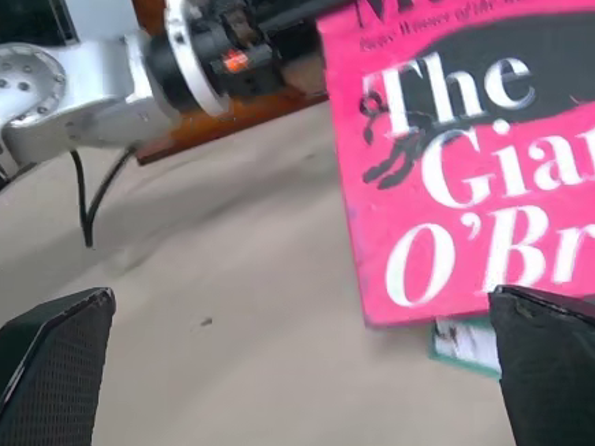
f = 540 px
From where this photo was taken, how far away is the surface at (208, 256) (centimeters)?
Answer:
39.0
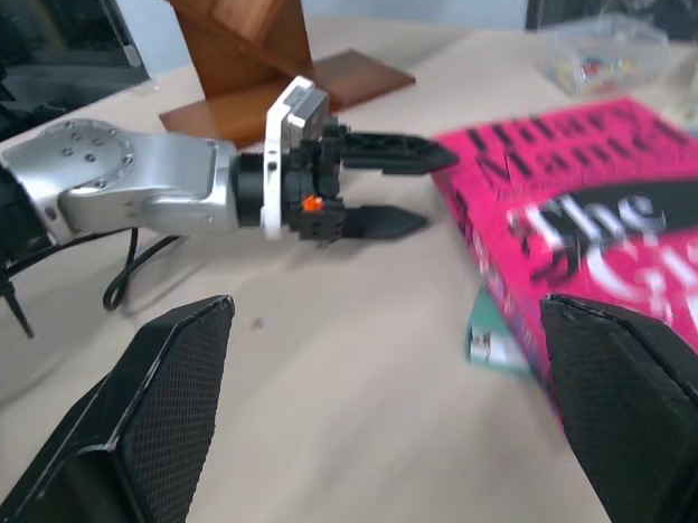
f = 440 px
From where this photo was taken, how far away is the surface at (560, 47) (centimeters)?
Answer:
50.6
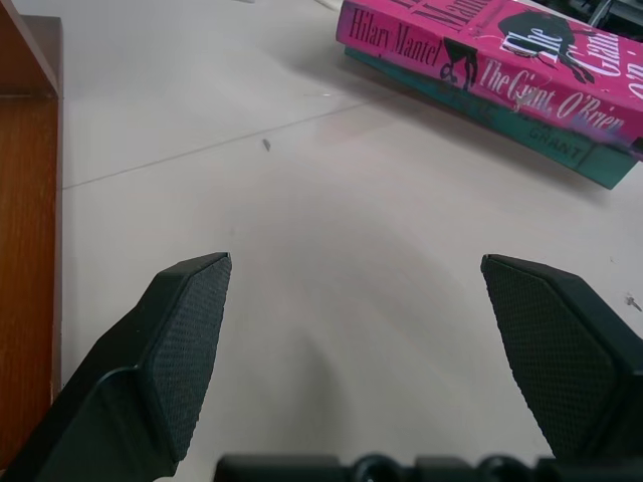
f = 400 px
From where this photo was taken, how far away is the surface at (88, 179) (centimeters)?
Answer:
18.4
